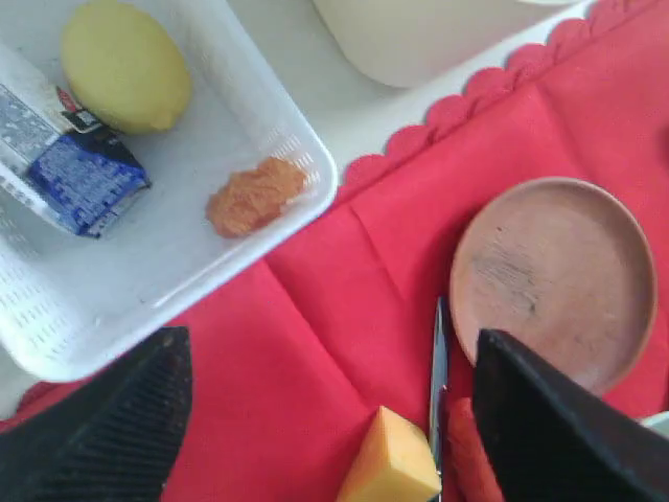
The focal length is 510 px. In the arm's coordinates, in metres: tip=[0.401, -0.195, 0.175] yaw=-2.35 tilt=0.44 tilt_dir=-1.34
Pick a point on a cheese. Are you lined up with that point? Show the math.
Cheese: at (393, 468)
Going straight down, the gripper lands at: (257, 287)
Error right in the picture ≈ 0.067 m
Error up in the picture ≈ -0.091 m
Picture right, in the arm's axes = (cos(yaw), sin(yaw)) = (cos(-2.35), sin(-2.35)) = (-0.703, -0.711)
Picture up, in the arm's axes = (-sin(yaw), cos(yaw)) = (0.711, -0.703)
Move = error right × picture right + error up × picture up = 0.067 × (-0.703, -0.711) + (-0.091) × (0.711, -0.703) = (-0.112, 0.016) m
Goal = tip + move = (0.401, -0.195) + (-0.112, 0.016) = (0.289, -0.179) m
Length of the move = √((-0.112)² + 0.016²) = 0.113 m
Lined up (within 0.02 m)? 0.113 ≥ 0.02, so no
